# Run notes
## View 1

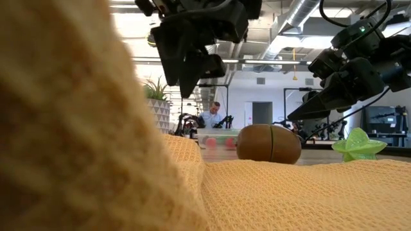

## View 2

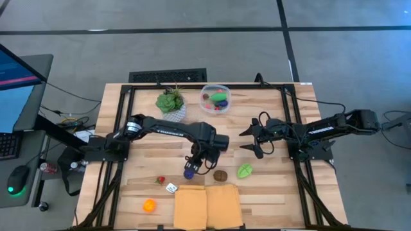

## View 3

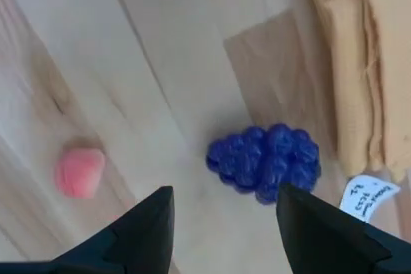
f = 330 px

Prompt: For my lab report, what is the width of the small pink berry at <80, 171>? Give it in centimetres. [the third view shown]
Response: 2.5 centimetres.

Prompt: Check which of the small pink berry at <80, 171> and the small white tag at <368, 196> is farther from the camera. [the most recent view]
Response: The small white tag.

